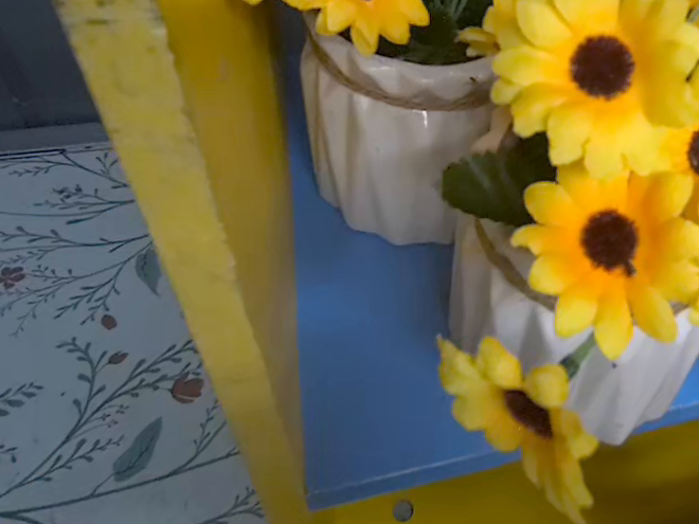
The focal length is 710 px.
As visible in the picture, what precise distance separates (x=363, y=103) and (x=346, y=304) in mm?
72

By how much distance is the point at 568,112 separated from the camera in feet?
0.390

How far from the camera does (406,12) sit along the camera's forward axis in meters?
0.182

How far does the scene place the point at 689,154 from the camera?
0.462 feet

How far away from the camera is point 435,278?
0.278 metres

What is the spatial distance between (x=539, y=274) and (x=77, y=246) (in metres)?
0.400

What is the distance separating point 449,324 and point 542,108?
0.493ft

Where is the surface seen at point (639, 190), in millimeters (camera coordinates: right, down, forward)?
(56, -13, 129)

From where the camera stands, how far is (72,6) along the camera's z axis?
0.106 metres

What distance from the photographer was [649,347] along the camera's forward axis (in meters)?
0.190

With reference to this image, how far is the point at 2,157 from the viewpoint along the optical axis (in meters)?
0.534

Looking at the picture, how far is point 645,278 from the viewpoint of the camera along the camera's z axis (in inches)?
5.08

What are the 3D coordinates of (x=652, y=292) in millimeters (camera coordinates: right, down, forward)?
(57, 6, 128)

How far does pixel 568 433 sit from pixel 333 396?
150 millimetres

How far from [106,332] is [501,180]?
316 millimetres

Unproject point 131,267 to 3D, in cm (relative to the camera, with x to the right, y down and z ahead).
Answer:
(-11.7, -0.1, 47.5)

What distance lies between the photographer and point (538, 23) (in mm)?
122
